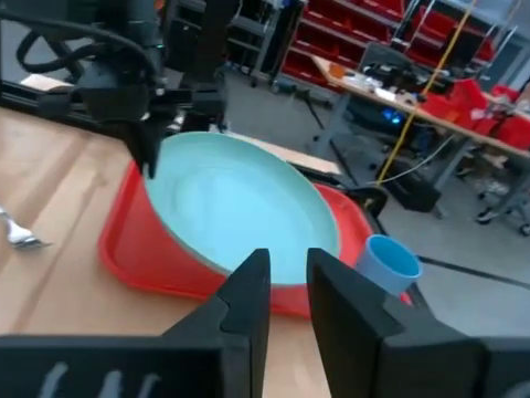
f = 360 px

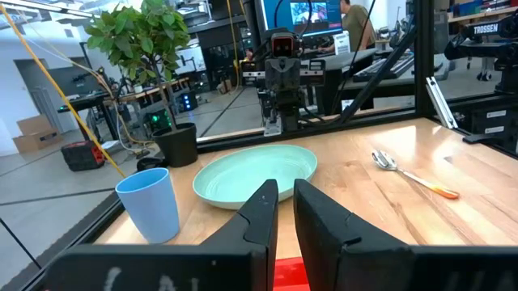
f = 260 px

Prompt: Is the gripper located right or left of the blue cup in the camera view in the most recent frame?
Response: Right.

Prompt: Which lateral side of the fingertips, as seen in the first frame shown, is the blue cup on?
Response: Right.

